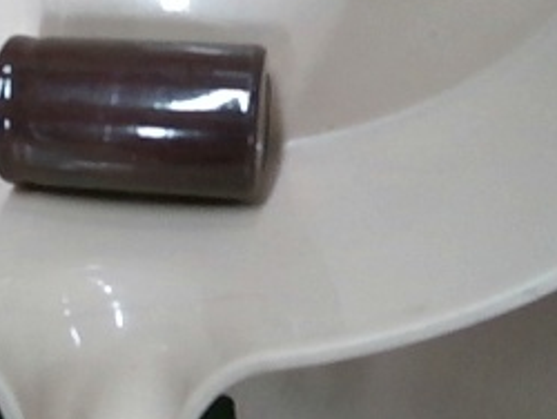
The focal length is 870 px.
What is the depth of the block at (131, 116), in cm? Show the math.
Actual span ~ 3.1 cm
Endpoints: (128, 194), (135, 40)
Span in pixels = sqrt((135 - 128)**2 + (194 - 40)**2) = 154 px
Depth = focal length * actual span / span in pixels = 870 * 3.1 / 154 = 17.5 cm
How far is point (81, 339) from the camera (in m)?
0.151
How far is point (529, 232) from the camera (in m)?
0.140
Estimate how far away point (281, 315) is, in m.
0.149
